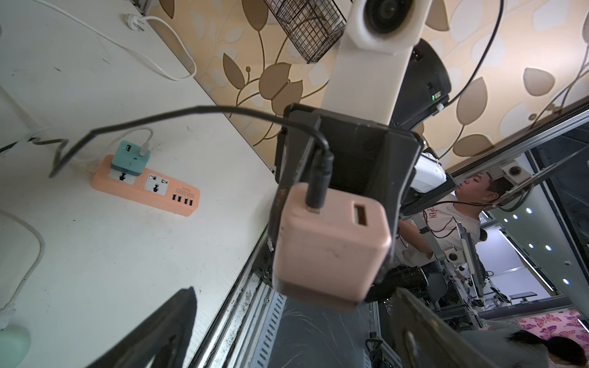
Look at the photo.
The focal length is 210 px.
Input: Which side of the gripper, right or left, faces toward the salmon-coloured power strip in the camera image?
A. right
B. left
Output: B
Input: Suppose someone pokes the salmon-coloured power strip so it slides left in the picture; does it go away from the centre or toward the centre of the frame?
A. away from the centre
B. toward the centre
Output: A
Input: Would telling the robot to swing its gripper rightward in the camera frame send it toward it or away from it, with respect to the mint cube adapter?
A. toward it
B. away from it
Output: B
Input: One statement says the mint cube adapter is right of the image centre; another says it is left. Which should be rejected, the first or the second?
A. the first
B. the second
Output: A
